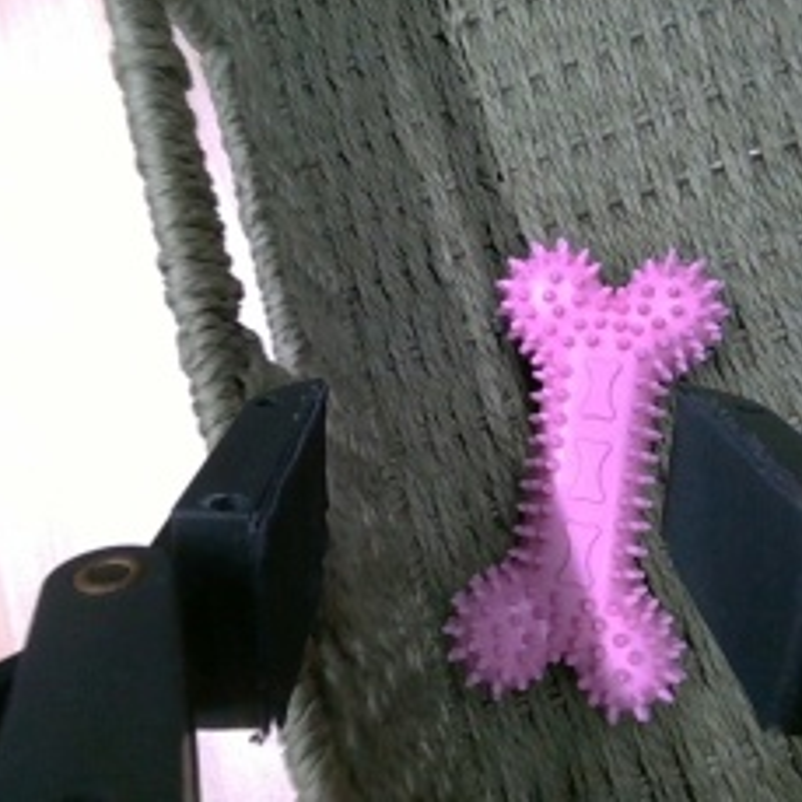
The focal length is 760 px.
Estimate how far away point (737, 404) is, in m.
0.095
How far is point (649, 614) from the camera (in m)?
0.182
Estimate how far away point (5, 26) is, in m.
0.276
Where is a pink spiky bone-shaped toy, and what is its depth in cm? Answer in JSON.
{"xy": [590, 481], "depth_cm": 18.5}
